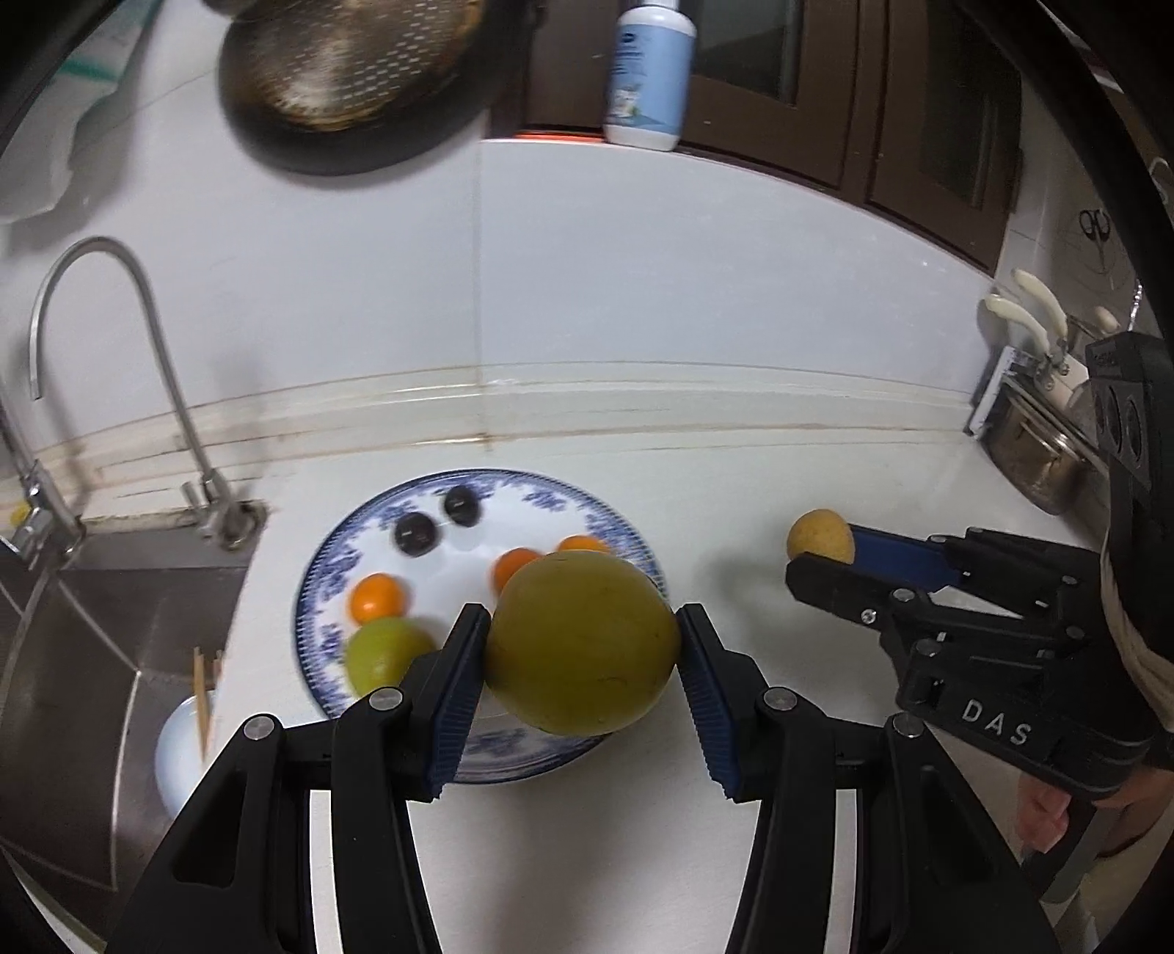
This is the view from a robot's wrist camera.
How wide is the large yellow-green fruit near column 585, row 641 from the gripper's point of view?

4.4 centimetres.

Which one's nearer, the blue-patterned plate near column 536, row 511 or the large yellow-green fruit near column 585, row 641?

The large yellow-green fruit.

